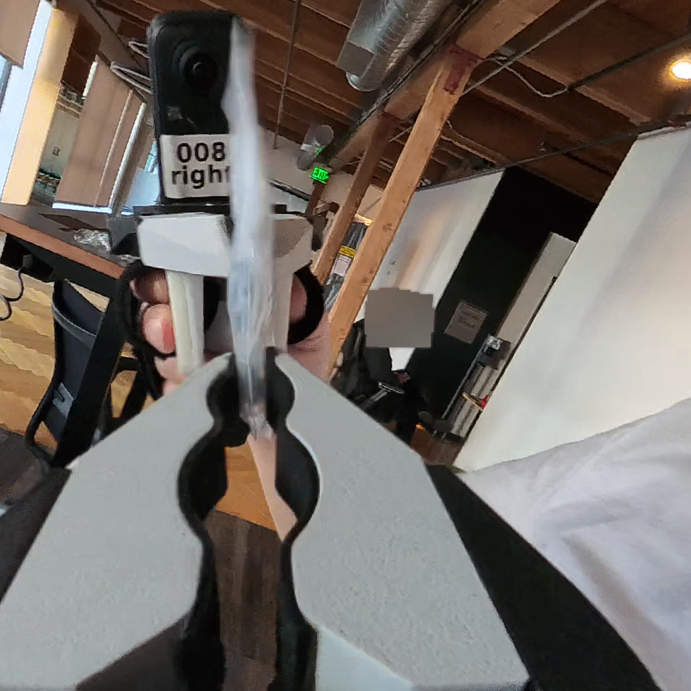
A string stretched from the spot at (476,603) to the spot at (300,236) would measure 14.5 cm.
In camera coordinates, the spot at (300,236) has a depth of 19.7 cm.
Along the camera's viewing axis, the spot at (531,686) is 6.4 cm out.
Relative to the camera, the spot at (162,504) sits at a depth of 8.3 cm.
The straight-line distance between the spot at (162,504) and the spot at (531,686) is 5.3 cm.
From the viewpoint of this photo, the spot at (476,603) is 7.3 cm away.
